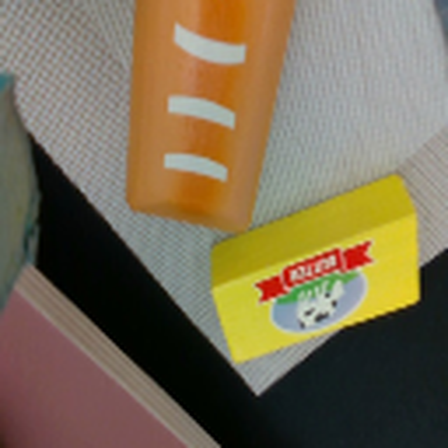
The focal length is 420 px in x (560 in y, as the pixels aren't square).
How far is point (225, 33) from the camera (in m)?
0.13
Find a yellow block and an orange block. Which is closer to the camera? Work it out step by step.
Yellow block: at (320, 267), depth: about 17.6 cm
Orange block: at (201, 96), depth: about 13.5 cm
Depths: 13.5 < 17.6
Closer to the camera: orange block
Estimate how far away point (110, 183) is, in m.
0.18
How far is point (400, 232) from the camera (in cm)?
17.0
